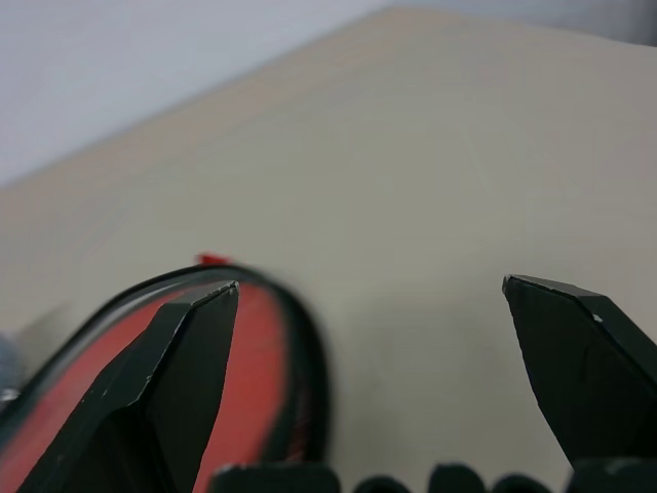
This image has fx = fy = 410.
Query: Point (557, 422) is it farther from camera than point (46, 404)?
a. No b. Yes
Result: a.
Query: Could you work out the distance between point (557, 422) and point (46, 404)?
a. 472 millimeters b. 151 millimeters c. 836 millimeters d. 267 millimeters
Result: d.
Query: For this photo, is point (418, 230) or point (564, 424) closer to the camera?
a. point (564, 424) b. point (418, 230)
Result: a.
